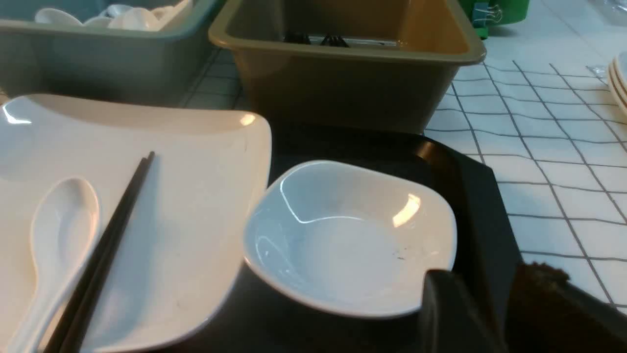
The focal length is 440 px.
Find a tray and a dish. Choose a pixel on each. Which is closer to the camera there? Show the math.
Tray: pixel (262, 322), depth ~ 25.9 cm
Dish: pixel (351, 228), depth ~ 32.2 cm
Depths: 25.9 < 32.2
Closer to the camera: tray
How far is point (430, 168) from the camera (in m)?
0.388
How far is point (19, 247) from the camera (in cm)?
28.7
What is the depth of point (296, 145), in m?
0.402
